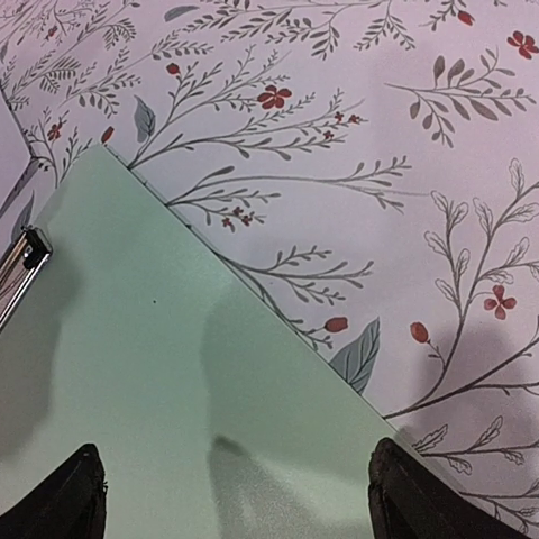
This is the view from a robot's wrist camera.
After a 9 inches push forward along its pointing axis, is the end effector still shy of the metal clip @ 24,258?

No.

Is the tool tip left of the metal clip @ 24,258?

No.

